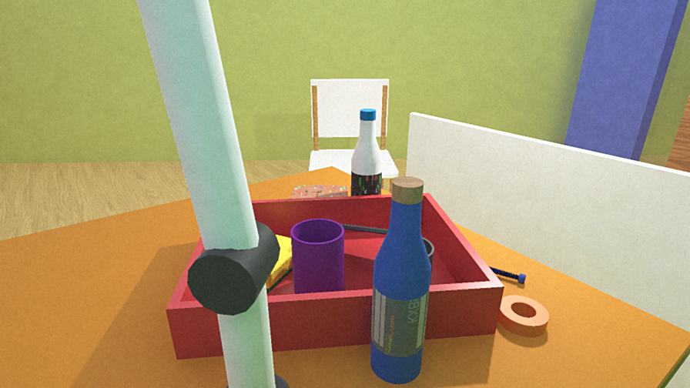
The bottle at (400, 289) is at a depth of 384 millimetres.
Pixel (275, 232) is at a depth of 735 millimetres.
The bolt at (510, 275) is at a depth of 610 millimetres.
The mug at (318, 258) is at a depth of 527 millimetres.
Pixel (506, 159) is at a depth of 1023 millimetres.
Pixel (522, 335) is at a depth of 501 millimetres.
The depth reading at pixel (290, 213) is 723 millimetres.
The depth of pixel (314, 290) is 548 millimetres.
